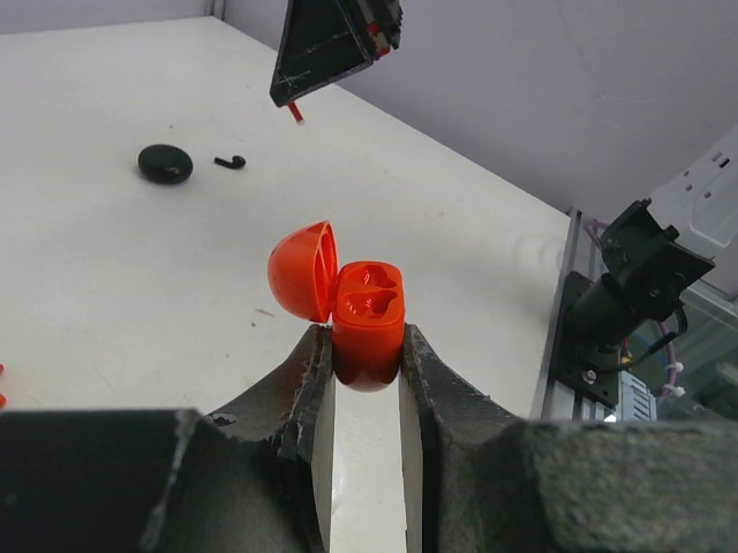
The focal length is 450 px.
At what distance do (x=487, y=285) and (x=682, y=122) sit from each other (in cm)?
40.1

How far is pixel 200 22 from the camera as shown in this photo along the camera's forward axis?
744 mm

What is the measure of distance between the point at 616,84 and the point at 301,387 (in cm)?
71.6

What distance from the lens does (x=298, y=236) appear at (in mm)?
131

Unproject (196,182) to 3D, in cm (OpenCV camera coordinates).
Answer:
(-17.3, -9.8, 45.0)

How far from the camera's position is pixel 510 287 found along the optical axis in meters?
0.513

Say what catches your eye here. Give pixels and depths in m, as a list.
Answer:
- red charging case [369,309]: 0.128 m

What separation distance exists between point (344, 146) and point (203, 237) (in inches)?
10.87

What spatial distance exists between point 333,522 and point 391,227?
322mm

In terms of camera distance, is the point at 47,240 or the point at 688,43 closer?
the point at 47,240

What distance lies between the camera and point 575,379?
0.433 meters

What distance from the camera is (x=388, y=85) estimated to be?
758mm

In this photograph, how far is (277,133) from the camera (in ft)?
1.883

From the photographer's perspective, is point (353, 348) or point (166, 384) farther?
point (166, 384)

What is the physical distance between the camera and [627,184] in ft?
2.274

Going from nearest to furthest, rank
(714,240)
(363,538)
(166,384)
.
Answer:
(363,538) < (166,384) < (714,240)

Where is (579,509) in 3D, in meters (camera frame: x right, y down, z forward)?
(0.014, 0.015, 0.030)

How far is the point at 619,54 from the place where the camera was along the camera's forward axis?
61.3 cm
